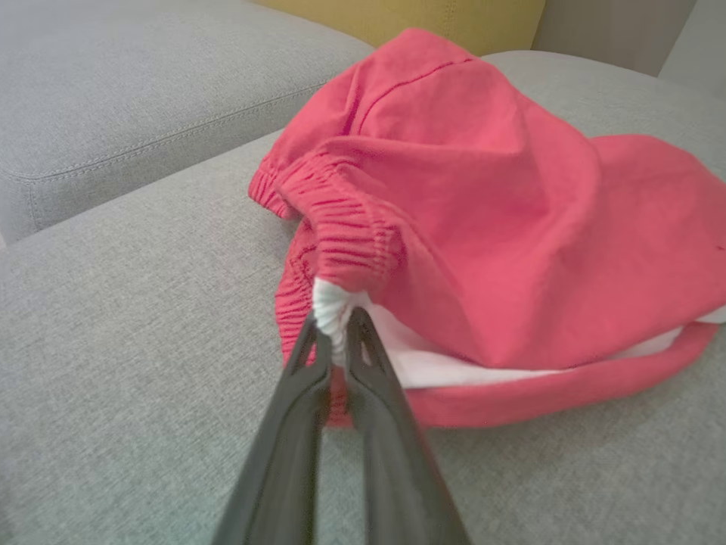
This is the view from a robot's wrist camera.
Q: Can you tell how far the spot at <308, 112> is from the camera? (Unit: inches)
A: 6.3 in
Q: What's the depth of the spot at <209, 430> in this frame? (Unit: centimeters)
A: 12.4 cm
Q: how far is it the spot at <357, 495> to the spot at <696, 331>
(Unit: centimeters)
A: 15.3 cm
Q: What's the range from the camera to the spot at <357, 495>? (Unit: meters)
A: 0.113 m
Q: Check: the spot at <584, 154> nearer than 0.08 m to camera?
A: no
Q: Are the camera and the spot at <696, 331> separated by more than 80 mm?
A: yes
